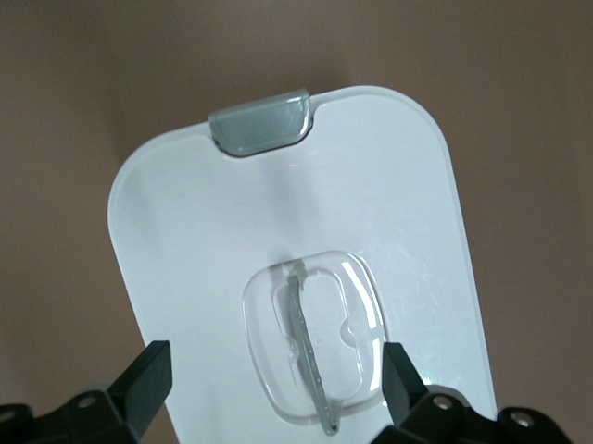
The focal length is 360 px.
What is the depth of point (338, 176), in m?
0.236
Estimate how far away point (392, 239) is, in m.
0.247
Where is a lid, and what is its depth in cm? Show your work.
Pixel: (276, 263)
Endpoints: (133, 307), (465, 240)
Apparent size = √((465 - 133)² + (307 - 240)²) = 339 px
True size ≈ 23.5 cm
Depth = focal length × true size / apparent size = 360 × 23.5 / 339 = 25.0 cm
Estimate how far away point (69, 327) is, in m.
0.393
